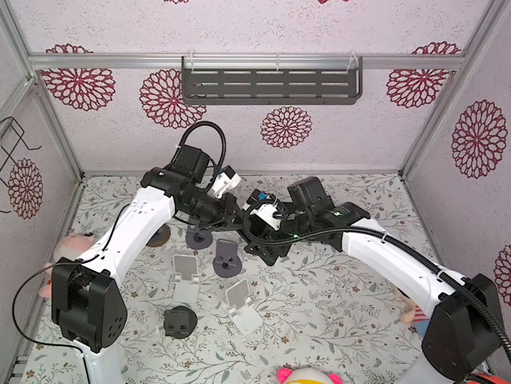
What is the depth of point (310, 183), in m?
0.667
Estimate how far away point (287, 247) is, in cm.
74.8
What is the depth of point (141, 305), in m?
0.928
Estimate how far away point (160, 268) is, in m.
0.998
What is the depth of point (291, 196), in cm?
70.2
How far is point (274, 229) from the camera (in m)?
0.735
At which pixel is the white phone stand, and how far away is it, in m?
(242, 309), 0.899 m
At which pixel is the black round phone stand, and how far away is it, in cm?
(180, 323), 84.6 cm
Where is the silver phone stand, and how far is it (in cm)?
(186, 268), 91.4 cm
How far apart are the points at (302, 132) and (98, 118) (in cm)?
66.9
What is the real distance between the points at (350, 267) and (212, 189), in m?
0.506
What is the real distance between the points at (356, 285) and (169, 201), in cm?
63.5
